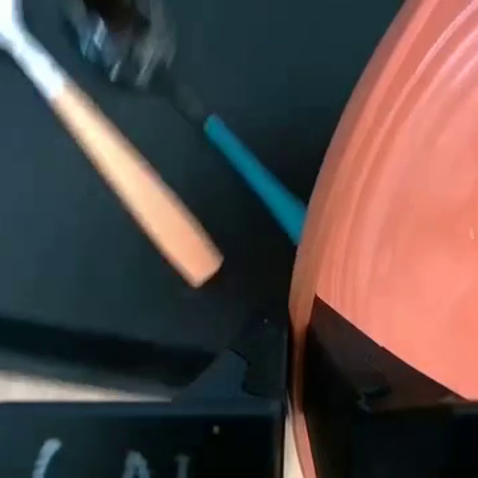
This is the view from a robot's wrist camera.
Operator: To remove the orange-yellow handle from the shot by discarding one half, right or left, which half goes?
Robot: Left
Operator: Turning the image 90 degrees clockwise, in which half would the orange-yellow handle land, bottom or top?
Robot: Top
